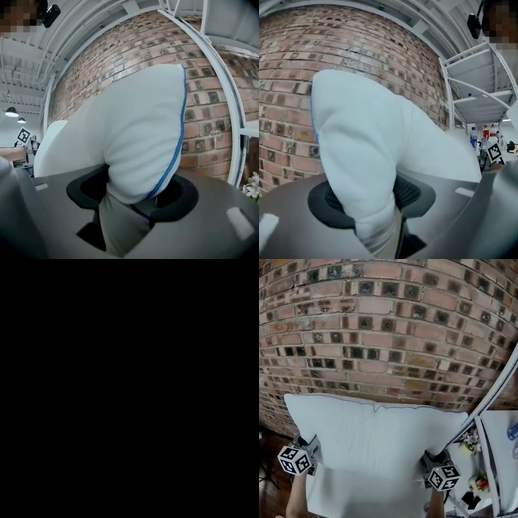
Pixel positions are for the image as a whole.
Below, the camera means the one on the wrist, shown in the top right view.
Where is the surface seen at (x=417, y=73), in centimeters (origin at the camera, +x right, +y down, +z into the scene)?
(23.7, -42.3, 55.3)

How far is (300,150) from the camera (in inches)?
7.49

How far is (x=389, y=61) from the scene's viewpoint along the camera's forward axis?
422 mm

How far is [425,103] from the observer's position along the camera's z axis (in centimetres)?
56.6

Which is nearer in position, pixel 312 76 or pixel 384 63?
pixel 312 76

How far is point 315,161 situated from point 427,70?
1030mm

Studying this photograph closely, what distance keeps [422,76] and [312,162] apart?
2.876ft

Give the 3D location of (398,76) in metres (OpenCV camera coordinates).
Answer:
(0.074, -0.322, 0.449)

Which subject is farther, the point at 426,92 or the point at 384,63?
the point at 426,92

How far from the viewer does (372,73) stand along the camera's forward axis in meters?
0.358

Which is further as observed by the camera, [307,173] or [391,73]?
[391,73]

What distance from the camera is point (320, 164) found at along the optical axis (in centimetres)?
23.2

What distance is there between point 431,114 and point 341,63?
662mm

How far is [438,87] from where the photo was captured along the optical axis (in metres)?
0.719

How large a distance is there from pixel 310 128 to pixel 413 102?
0.544 m

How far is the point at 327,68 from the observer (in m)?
0.244

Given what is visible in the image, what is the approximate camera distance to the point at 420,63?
604 millimetres

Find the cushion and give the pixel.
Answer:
(362, 151)
